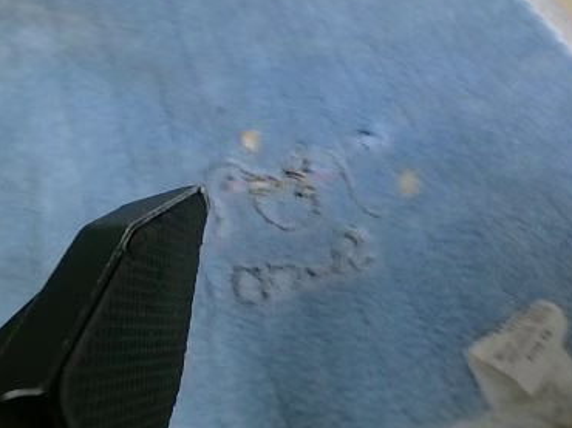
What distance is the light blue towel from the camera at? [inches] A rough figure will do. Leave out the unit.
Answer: 7
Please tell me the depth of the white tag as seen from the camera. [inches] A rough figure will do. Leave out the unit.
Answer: 5
